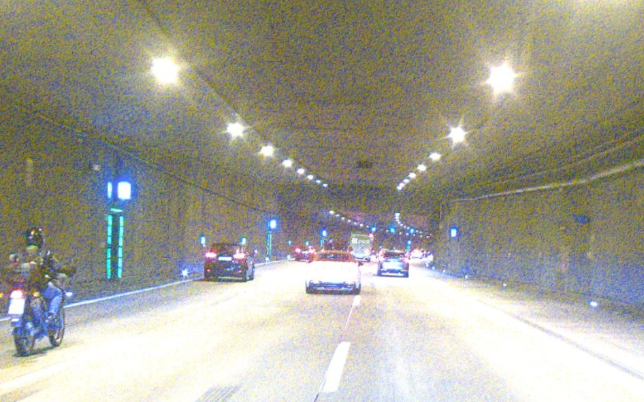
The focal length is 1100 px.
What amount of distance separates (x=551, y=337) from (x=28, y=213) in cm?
1569

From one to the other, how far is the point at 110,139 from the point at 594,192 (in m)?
16.3

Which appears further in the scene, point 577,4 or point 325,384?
point 577,4

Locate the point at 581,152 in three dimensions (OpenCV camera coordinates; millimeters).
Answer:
(8768, -1590, 36731)

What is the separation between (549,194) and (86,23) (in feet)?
86.2

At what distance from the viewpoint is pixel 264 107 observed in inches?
1146

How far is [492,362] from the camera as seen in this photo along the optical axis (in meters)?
15.3

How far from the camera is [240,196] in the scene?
7743 centimetres

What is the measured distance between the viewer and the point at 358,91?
25443 millimetres

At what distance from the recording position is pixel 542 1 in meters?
18.2

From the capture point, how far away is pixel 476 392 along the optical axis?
475 inches

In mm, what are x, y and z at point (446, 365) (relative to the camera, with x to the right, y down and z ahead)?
(1702, 2140, 14827)

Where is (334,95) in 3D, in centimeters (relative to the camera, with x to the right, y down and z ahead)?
(32, -239, 2631)

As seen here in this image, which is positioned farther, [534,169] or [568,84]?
[534,169]

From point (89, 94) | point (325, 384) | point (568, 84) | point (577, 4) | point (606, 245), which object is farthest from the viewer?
point (606, 245)

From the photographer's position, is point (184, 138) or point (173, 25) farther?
point (184, 138)

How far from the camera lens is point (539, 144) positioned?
35.9 meters

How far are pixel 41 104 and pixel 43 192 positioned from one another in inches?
112

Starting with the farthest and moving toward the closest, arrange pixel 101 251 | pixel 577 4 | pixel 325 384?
pixel 101 251, pixel 577 4, pixel 325 384

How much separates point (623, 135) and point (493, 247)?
31602 millimetres

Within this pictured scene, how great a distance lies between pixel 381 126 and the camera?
3235 centimetres

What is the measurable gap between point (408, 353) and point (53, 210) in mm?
17911

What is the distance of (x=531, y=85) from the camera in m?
23.3
